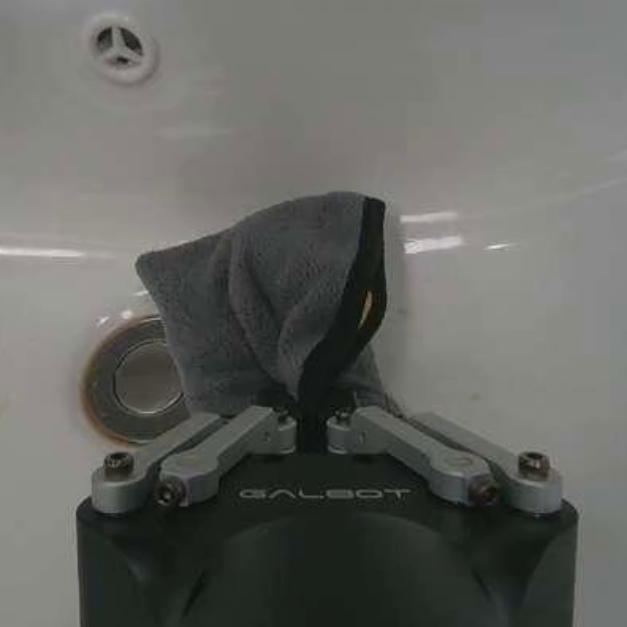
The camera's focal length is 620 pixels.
**Question:** Judging by the image, how wide do you think the drain at (124, 51) is?
1) 2.9 cm
2) 1.4 cm
3) 6.1 cm
**Answer:** 1

**Question:** the depth at the drain at (124, 51)?
1) 14.3 cm
2) 24.4 cm
**Answer:** 2

